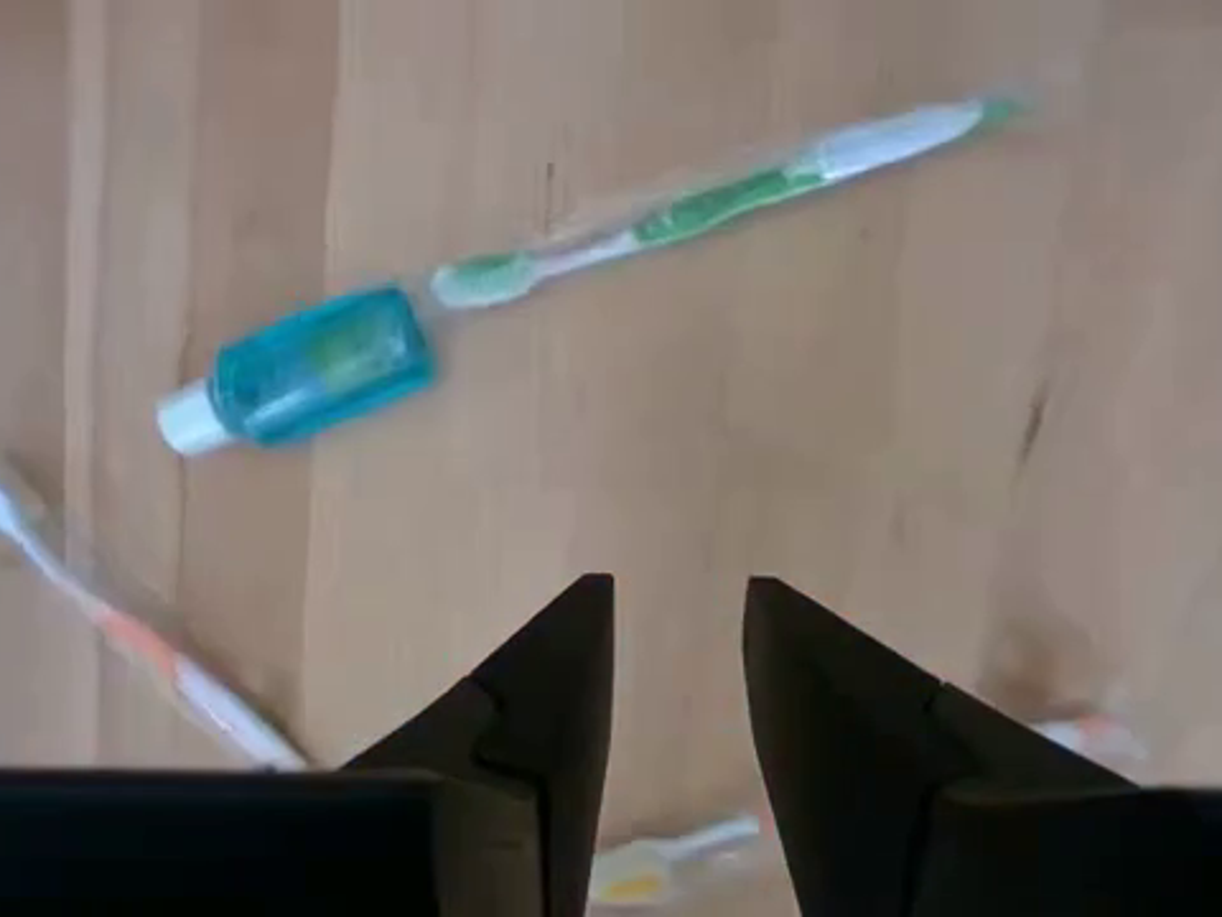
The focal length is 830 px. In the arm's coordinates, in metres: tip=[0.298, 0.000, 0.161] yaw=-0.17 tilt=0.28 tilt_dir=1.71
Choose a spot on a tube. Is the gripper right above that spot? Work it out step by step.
Tube: pixel (299, 370)
Where the gripper would land: (676, 483)
Offset right in the image ≈ -0.120 m
Offset up in the image ≈ 0.038 m
Image right, in the arm's axes = (cos(yaw), sin(yaw)) = (cos(-0.17), sin(-0.17)) = (0.986, -0.169)
Image up, in the arm's axes = (-sin(yaw), cos(yaw)) = (0.169, 0.986)
Move = offset right × image right + offset up × image up = -0.120 × (0.986, -0.169) + 0.038 × (0.169, 0.986) = (-0.112, 0.058) m
New position = tip + move = (0.298, 0.000) + (-0.112, 0.058) = (0.186, 0.058) m
Length of the move = √((-0.112)² + 0.058²) = 0.126 m
Lined up (within 0.02 m)? 0.126 ≥ 0.02, so no
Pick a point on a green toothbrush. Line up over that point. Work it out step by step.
Green toothbrush: pixel (719, 197)
Where the gripper would land: (676, 483)
Offset right in the image ≈ 0.013 m
Offset up in the image ≈ 0.090 m
Image right, in the arm's axes = (cos(yaw), sin(yaw)) = (cos(-0.17), sin(-0.17)) = (0.986, -0.169)
Image up, in the arm's axes = (-sin(yaw), cos(yaw)) = (0.169, 0.986)
Move = offset right × image right + offset up × image up = 0.013 × (0.986, -0.169) + 0.090 × (0.169, 0.986) = (0.028, 0.087) m
New position = tip + move = (0.298, 0.000) + (0.028, 0.087) = (0.326, 0.087) m
Length of the move = √(0.028² + 0.087²) = 0.091 m
Lined up to begin with (within 0.02 m)? 0.091 ≥ 0.02, so no
